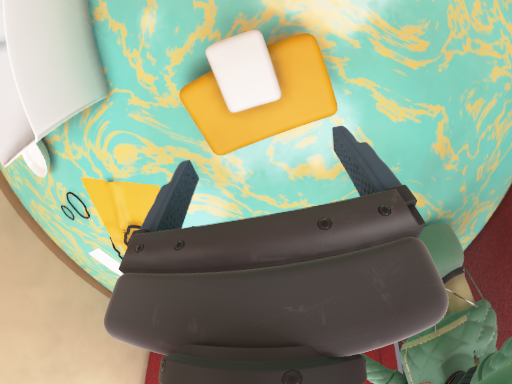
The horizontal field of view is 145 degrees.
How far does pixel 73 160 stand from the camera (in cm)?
49.4

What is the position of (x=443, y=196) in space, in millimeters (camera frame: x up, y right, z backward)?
(-18, 745, -556)

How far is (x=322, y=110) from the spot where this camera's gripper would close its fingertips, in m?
0.234

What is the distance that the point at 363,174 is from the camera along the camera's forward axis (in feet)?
0.305

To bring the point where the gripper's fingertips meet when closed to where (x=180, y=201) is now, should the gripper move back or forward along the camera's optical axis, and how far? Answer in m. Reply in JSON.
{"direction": "back", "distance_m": 0.021}

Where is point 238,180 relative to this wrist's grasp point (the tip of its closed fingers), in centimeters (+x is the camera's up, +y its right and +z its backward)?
(0.2, -5.1, -39.1)

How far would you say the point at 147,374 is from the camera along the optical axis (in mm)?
1440

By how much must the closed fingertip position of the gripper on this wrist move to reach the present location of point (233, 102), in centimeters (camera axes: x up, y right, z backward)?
(10.9, -3.9, -14.1)

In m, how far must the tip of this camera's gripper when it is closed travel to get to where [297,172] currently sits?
0.384

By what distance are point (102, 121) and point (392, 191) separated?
0.618m

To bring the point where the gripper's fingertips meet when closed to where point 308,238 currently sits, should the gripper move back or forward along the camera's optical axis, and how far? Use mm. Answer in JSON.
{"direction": "back", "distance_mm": 93}

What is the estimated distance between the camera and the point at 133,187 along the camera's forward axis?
0.567 m

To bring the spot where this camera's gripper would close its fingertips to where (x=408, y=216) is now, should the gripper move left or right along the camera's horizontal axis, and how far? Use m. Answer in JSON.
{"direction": "right", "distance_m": 0.044}

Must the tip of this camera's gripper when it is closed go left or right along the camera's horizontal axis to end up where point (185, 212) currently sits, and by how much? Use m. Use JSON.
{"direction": "left", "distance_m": 0.052}

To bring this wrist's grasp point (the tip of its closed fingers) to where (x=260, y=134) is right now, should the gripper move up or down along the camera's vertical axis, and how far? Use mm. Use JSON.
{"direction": "up", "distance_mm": 75}

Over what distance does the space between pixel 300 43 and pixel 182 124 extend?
1.031 feet

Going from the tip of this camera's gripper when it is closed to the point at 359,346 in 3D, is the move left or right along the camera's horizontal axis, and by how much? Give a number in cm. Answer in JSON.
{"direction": "right", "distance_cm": 1.9}

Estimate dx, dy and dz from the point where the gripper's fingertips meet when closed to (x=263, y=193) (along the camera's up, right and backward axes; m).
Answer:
(-0.034, 0.018, -0.419)

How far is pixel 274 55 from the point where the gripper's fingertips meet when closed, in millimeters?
217

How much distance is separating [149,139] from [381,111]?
1.908 feet
